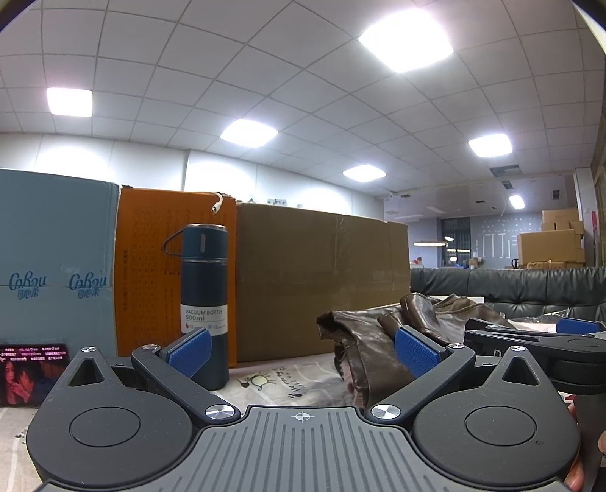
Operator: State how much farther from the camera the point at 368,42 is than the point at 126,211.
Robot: About 1.21 m.
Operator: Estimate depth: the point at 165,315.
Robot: Around 0.38 m.
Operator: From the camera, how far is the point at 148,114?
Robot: Approximately 2.50 m.
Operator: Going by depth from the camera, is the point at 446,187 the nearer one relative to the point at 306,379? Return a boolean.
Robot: False
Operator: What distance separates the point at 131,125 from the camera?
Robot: About 2.66 m.
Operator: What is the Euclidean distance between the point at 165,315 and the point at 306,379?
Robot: About 0.23 m apart.
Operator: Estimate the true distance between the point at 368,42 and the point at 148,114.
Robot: Roughly 2.42 m in a straight line.
